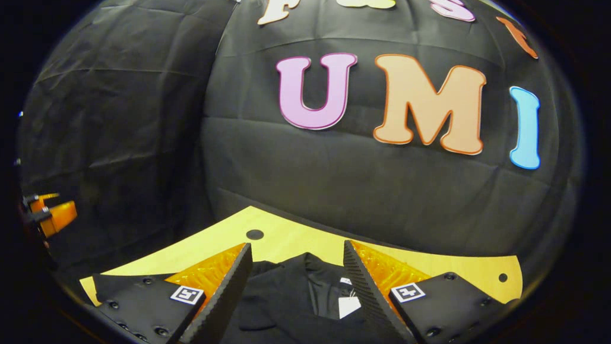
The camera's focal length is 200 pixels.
Prompt: What is the Euclidean distance between the spot at (x=218, y=149) and the yellow table at (x=286, y=240)?
(A) 1246 millimeters
(B) 623 millimeters
Response: B

Prompt: How much is the distance from the spot at (x=337, y=111) to the spot at (x=227, y=153)?
(A) 1182 millimeters
(B) 260 millimeters
(C) 554 millimeters
Response: C

Prompt: Pick the nearer of the yellow table at (x=286, y=240) and the spot at (x=298, y=172).
(A) the spot at (x=298, y=172)
(B) the yellow table at (x=286, y=240)
Response: B

Prompt: How distant is the spot at (x=405, y=253) from the spot at (x=298, y=172)?
(A) 1264 millimeters
(B) 783 millimeters
(C) 300 millimeters
(D) 484 millimeters
Response: D

